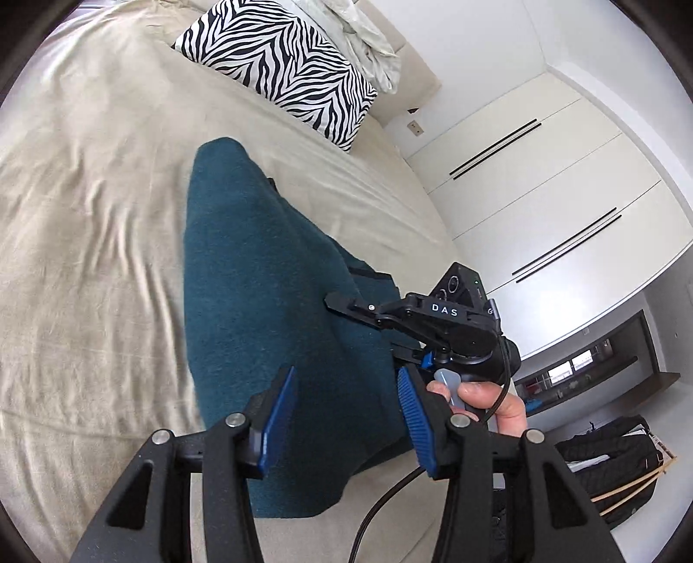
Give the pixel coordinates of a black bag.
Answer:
(615, 468)

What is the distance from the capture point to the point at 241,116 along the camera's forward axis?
0.346 meters

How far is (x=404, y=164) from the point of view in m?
1.169

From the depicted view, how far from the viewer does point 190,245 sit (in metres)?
0.173

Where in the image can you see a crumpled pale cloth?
[368, 48]

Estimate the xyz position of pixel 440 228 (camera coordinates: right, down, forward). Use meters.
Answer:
(0.389, -0.284, 1.021)

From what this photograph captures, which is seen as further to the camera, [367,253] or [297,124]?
[297,124]

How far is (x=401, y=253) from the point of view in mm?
545

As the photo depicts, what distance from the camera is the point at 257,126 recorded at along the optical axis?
367 millimetres

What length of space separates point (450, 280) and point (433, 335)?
0.252 ft

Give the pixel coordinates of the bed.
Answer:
[87,195]

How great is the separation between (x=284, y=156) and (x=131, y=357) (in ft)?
1.241

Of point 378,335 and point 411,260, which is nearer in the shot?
point 378,335

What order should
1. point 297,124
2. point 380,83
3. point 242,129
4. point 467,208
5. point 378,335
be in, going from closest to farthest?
point 378,335 < point 242,129 < point 297,124 < point 380,83 < point 467,208

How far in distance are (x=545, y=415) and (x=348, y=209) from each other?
441.2 centimetres

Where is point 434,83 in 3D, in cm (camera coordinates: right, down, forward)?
(64.2, -154.2, 137.9)

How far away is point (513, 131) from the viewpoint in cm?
140.3

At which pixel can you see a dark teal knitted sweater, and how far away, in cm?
[269, 295], 16.7 cm

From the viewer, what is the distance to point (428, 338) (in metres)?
0.236

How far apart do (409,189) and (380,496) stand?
980mm

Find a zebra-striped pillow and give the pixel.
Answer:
(282, 65)

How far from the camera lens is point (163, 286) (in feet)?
0.540
